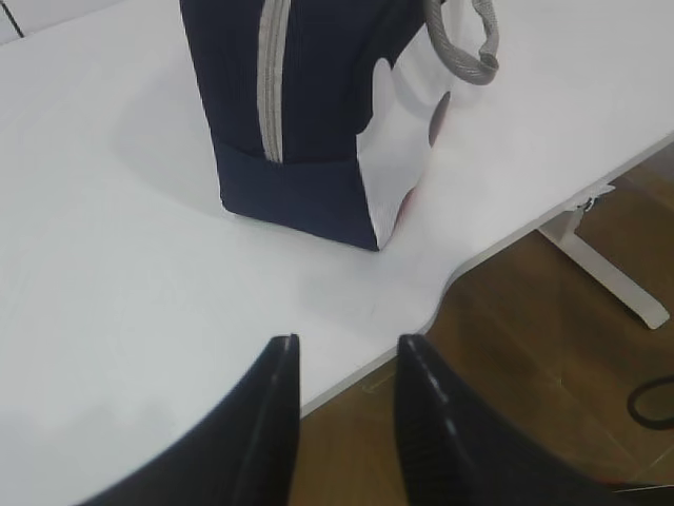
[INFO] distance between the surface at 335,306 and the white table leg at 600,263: 1053 mm
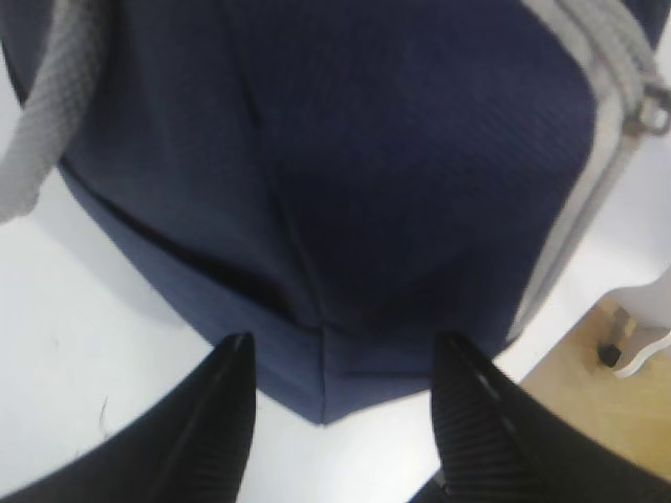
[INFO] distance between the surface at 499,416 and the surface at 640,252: 419 mm
